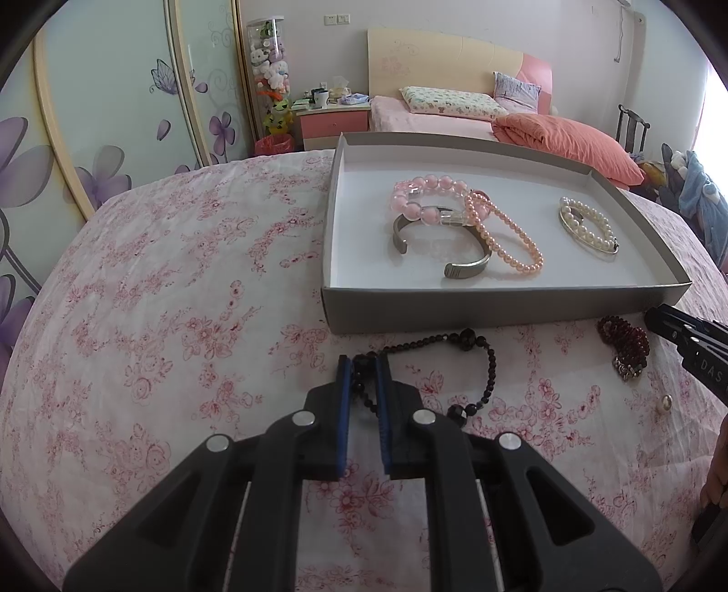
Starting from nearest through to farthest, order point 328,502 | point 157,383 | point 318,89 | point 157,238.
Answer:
point 328,502 < point 157,383 < point 157,238 < point 318,89

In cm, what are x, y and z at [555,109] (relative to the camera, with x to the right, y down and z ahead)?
(164.7, -160.2, 153.9)

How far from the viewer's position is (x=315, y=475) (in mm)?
61

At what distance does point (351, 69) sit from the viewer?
4.931 feet

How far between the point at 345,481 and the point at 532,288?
0.119 m

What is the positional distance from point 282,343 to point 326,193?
0.147 m

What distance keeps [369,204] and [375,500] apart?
0.198 metres

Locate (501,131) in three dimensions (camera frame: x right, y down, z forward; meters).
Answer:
(0.721, -0.860, 1.141)

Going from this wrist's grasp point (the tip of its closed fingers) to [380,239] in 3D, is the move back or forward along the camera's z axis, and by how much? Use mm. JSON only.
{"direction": "forward", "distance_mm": 55}

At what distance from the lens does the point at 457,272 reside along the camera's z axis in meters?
0.159

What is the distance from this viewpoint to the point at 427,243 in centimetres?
18.3

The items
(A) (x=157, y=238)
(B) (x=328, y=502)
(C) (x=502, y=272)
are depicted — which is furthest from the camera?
(A) (x=157, y=238)

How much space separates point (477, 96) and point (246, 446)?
2.135 meters

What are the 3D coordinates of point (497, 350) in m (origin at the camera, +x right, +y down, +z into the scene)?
(0.071, 0.028, 0.134)

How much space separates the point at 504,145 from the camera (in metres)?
0.248

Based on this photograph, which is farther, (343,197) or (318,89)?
(318,89)

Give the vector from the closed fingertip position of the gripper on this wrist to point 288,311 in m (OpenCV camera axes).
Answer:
(-0.041, -0.027, 0.021)

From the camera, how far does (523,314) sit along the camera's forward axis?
132mm

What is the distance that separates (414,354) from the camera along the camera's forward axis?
13.5 cm

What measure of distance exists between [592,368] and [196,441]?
219 millimetres

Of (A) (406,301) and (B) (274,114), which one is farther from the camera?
(B) (274,114)

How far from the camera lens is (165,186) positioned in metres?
0.281

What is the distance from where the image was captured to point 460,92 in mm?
1480

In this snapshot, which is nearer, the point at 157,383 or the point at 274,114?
the point at 157,383

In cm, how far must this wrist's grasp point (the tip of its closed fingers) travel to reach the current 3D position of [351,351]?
1.1

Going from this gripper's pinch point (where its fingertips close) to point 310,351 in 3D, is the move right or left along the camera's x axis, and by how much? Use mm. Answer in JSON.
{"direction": "left", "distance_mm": 26}

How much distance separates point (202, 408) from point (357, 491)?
83mm
